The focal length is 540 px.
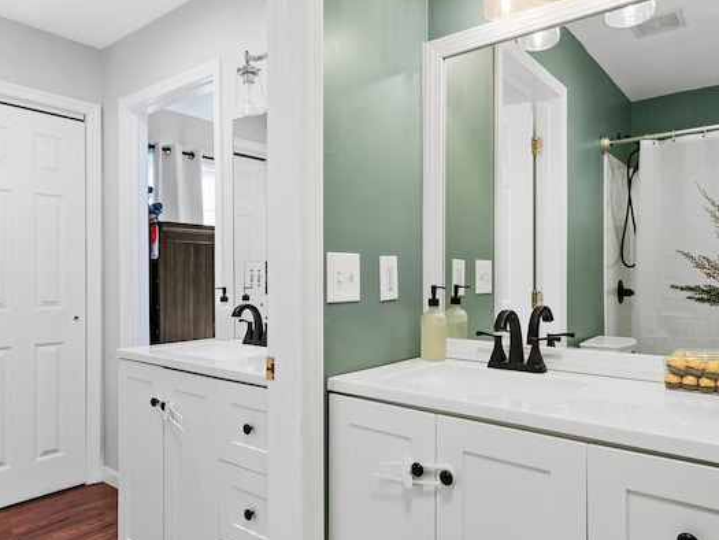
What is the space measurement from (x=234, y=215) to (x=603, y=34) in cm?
163

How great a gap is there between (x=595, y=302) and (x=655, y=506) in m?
0.65

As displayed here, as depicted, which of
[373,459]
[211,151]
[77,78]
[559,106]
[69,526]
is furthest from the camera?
[211,151]

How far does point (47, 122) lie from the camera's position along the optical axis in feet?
9.58

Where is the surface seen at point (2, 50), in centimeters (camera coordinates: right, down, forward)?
(-180, -111, 276)

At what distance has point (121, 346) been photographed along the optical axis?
9.65 feet

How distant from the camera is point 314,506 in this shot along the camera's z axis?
1264mm

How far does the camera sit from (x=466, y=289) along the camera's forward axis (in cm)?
162

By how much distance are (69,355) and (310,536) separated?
229cm

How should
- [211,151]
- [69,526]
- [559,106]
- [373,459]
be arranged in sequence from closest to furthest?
[373,459], [559,106], [69,526], [211,151]

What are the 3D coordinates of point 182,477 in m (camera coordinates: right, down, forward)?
(-0.58, 0.68, 1.76)

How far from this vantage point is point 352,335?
1380 mm

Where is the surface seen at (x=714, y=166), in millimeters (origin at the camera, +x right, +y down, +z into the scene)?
(815, -237, 1224)

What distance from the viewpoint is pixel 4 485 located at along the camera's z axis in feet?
9.01

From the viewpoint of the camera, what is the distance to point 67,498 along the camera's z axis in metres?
2.87

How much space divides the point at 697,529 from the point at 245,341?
5.87ft

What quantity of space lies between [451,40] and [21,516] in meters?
2.92

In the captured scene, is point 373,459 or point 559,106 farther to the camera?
point 559,106

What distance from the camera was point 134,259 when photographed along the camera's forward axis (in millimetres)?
2948

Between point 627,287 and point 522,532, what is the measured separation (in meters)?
0.70

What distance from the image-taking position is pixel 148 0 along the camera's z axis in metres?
2.62

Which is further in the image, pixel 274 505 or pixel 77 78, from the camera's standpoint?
pixel 77 78

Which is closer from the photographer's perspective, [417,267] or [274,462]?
[274,462]
